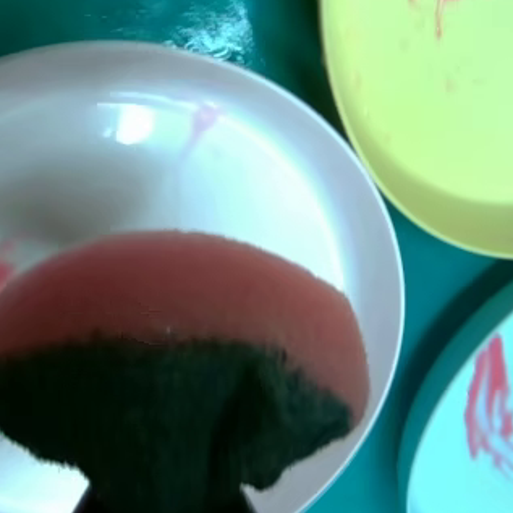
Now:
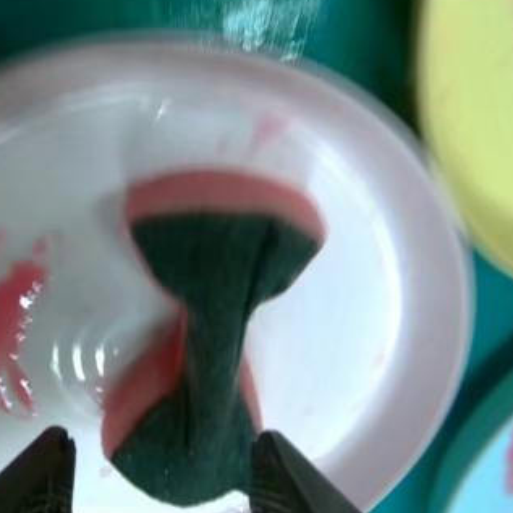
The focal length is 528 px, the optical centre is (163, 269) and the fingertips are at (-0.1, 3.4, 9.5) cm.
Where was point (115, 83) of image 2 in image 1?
[63, 87]
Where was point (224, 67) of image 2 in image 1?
[159, 67]
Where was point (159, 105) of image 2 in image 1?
[104, 105]
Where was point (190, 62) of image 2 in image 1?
[128, 63]
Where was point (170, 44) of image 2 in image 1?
[111, 47]
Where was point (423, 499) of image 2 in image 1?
[393, 453]
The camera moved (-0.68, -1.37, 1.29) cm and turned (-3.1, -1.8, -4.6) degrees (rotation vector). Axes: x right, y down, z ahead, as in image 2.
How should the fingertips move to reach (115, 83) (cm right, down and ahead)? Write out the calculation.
Match in image 1: (63, 87)
Lens distortion: small
Without the rotation = (63, 87) rotated by (3.1, 1.8, 4.6) degrees = (94, 48)
Disparity in y = 48 − 83 = -35 px
Pixels from centre = 48 − 269 = -221 px
Depth = (focal length × move down − pixels from centre × move ahead) / disparity = (528 × (-1.37) − (-221) × 1.29) / (-35) = (-723.36 − (-285.09)) / (-35) = -438.27 / (-35) = 12.5 cm
Right of the camera = (x − centre x) × depth / focal length = (115 − 163) × 12.5 / 528 = -1.1 cm
Down from the camera = (y − centre y) × depth / focal length = (83 − 269) × 12.5 / 528 = -4.4 cm
From the fingertips = (right, down, depth) − fingertips = (-1.1, -4.4, 12.5) − (-0.1, 3.4, 9.5) = (-1.0, -7.8, 3.0) cm
Is that point where the fingertips would close? no
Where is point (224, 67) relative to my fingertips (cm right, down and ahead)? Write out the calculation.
Match in image 1: (159, 67)
Lens distortion: small
Without the rotation = (159, 67) rotated by (3.1, 1.8, 4.6) degrees = (193, 34)
Disparity in y = 34 − 67 = -33 px
Pixels from centre = 34 − 269 = -235 px
Depth = (focal length × move down − pixels from centre × move ahead) / disparity = (528 × (-1.37) − (-235) × 1.29) / (-33) = (-723.36 − (-303.15)) / (-33) = -420.21 / (-33) = 12.7 cm
Right of the camera = (x − centre x) × depth / focal length = (224 − 163) × 12.7 / 528 = 1.5 cm
Down from the camera = (y − centre y) × depth / focal length = (67 − 269) × 12.7 / 528 = -4.9 cm
From the fingertips = (right, down, depth) − fingertips = (1.5, -4.9, 12.7) − (-0.1, 3.4, 9.5) = (1.6, -8.3, 3.2) cm
Is that point where the fingertips would close? no
